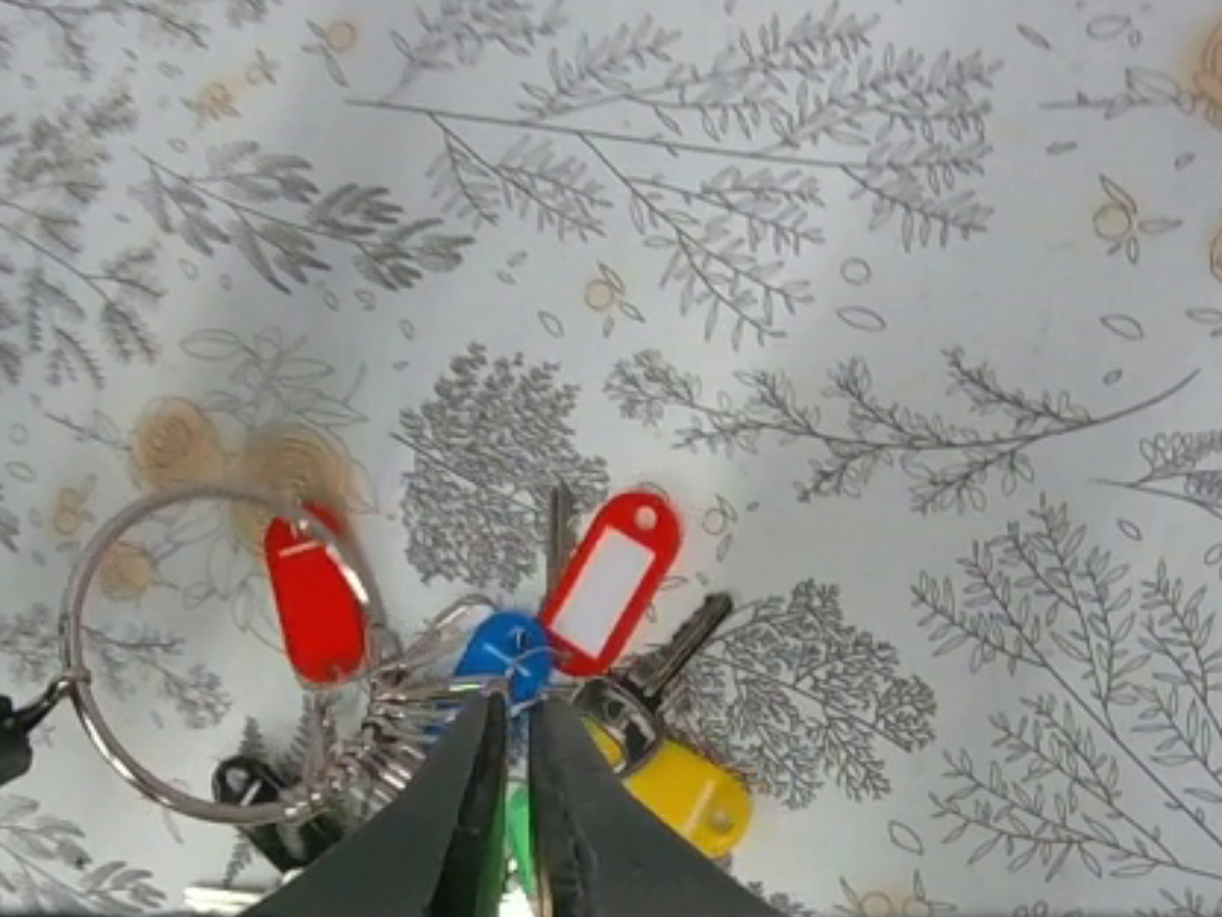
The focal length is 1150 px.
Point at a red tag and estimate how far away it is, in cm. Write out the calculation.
Pixel: (627, 548)
Opposite edges: (561, 670), (658, 496)
Size in the image = sqrt((658 - 561)**2 + (670 - 496)**2) = 199 px
True size ~ 4.9 cm
Depth = focal length * true size / size in the image = 1150 * 4.9 / 199 = 28.3 cm
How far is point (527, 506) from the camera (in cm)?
29.4
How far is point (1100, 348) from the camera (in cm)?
25.2
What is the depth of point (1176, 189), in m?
0.25
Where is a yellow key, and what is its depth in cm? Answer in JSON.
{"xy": [680, 786], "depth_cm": 27.3}
